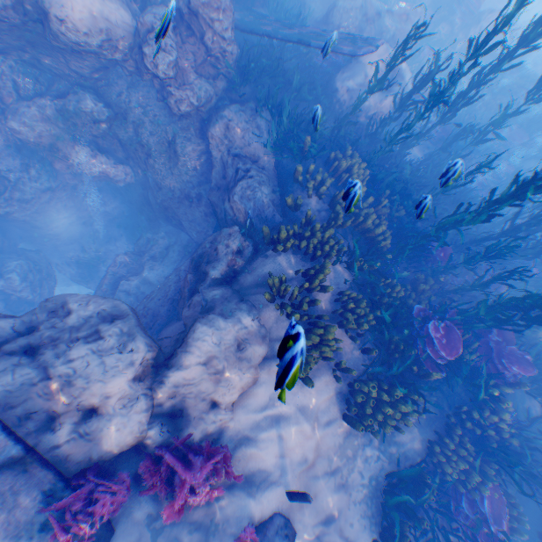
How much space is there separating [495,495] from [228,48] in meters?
14.0

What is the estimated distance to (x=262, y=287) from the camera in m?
6.99

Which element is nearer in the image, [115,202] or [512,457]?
[512,457]

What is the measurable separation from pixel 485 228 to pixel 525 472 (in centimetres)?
894

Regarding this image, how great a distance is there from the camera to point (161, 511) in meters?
4.84

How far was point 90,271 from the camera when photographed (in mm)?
15746

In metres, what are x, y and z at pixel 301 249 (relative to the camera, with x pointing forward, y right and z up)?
(7.48, 0.81, 0.59)

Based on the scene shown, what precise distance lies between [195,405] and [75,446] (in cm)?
199

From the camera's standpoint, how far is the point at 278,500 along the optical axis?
569 centimetres

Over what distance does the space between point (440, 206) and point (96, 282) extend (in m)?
17.5

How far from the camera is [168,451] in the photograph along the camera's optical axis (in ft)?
16.8

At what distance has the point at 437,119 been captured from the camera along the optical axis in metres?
9.52

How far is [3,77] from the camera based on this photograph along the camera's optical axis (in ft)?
27.7

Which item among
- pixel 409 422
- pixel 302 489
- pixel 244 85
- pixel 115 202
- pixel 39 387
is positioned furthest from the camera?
pixel 115 202

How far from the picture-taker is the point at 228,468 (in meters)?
5.18

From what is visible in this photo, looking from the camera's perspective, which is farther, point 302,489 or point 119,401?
point 302,489

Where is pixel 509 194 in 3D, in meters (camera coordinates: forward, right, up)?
(6.02, 5.09, 1.64)

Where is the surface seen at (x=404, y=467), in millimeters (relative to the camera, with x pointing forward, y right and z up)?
(7285, 3414, -5028)

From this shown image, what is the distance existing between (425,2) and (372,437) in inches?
925

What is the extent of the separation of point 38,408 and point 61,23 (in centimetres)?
890

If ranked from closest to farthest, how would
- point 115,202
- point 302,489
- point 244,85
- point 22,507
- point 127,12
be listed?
point 22,507, point 302,489, point 127,12, point 244,85, point 115,202

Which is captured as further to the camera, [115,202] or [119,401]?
[115,202]

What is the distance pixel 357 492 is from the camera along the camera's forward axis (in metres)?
6.67
